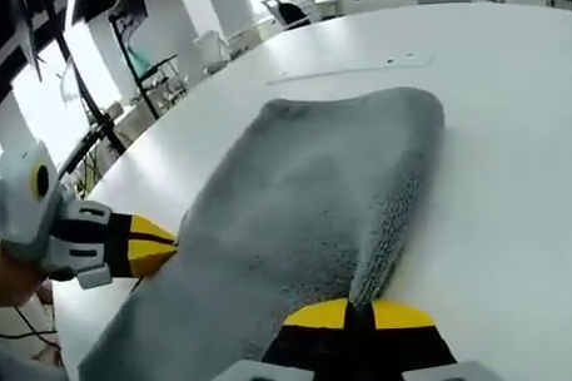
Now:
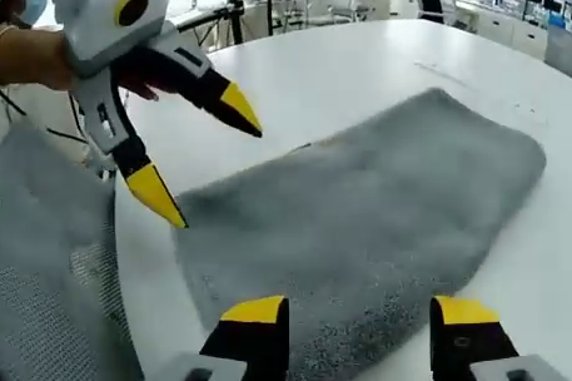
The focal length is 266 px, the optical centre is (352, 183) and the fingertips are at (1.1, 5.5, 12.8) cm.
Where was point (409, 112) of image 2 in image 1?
[252, 144]
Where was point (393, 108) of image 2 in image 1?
[230, 151]
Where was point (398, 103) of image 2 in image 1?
[235, 143]
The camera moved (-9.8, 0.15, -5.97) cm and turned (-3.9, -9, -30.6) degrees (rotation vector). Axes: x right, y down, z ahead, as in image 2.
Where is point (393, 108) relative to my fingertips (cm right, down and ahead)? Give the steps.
In image 1: (230, 151)
Lens distortion: too large to triangulate
Estimated depth ≈ 31.3 cm
Right of the camera ≈ 5.0 cm
Down from the camera ≈ -9.1 cm
From the fingertips = (right, down, depth) - fingertips = (5.0, -9.1, 31.3) - (1.1, 5.5, 12.8) = (3.9, -14.6, 18.5) cm
Would closing now pinch that exact spot? no
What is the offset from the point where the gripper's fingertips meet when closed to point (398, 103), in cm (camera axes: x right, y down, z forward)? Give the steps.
In image 1: (235, 143)
Lens distortion: too large to triangulate
Estimated depth ≈ 32.3 cm
Right of the camera ≈ 5.8 cm
Down from the camera ≈ -10.1 cm
From the fingertips = (right, down, depth) - fingertips = (5.8, -10.1, 32.3) - (1.1, 5.5, 12.8) = (4.7, -15.6, 19.5) cm
Would closing now pinch that exact spot? no
